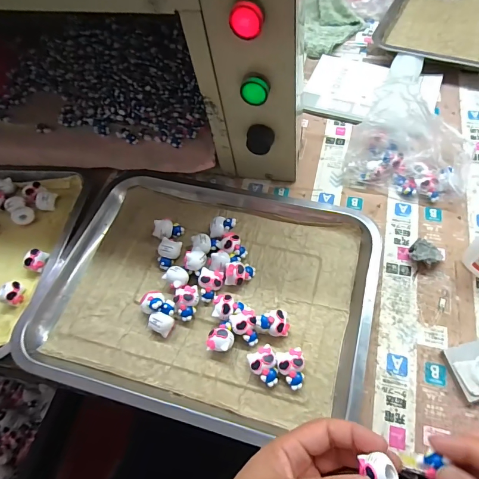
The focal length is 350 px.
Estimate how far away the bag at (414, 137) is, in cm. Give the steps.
Opposite edges: (421, 58), (393, 191)
Real span ~ 16.8 cm
Apparent span = sqrt((421 - 393)**2 + (191 - 58)**2) = 136 px
Depth = focal length * real span / apparent span = 350 * 16.8 / 136 = 43.2 cm
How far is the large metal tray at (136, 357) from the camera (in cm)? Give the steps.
Opposite edges: (12, 332), (363, 397)
Real span ~ 39.3 cm
Apparent span = sqrt((363 - 12)**2 + (397 - 332)**2) = 357 px
Depth = focal length * real span / apparent span = 350 * 39.3 / 357 = 38.5 cm
